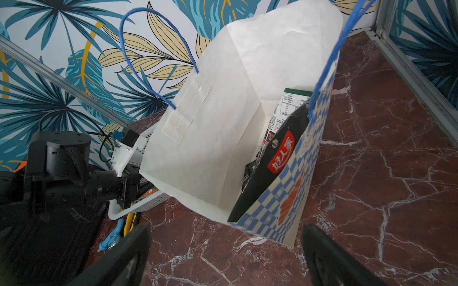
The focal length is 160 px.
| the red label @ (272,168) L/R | right |
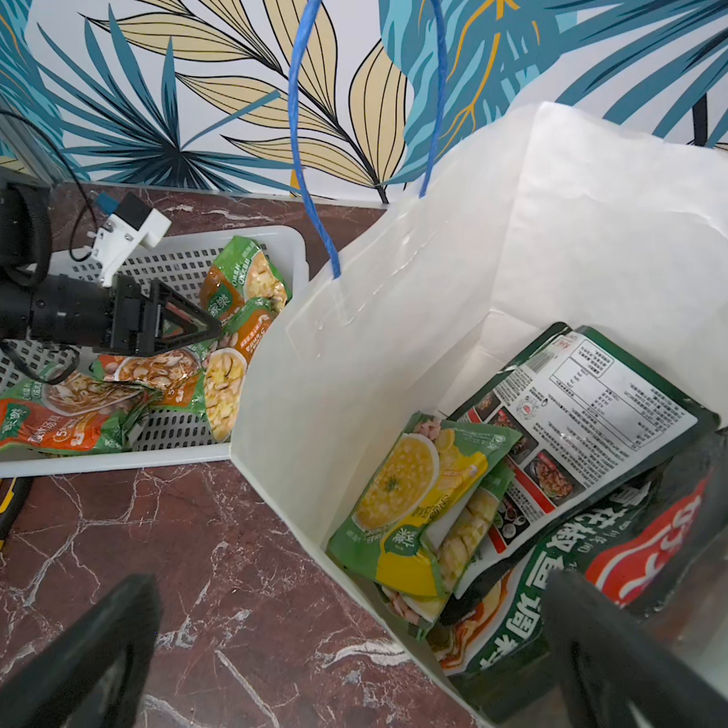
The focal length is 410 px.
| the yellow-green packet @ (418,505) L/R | right |
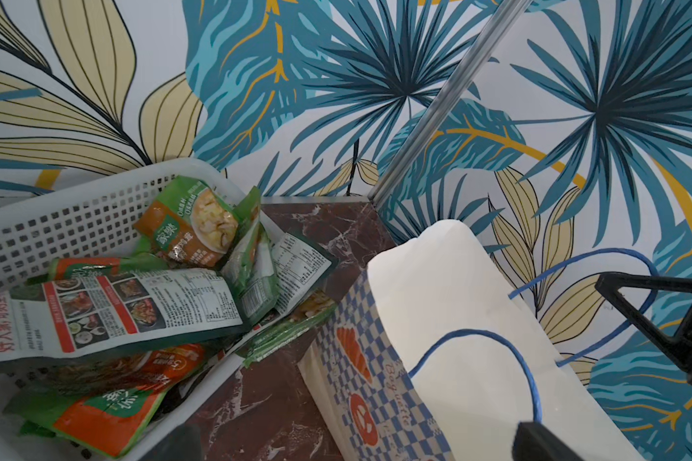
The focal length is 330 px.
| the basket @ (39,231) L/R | left |
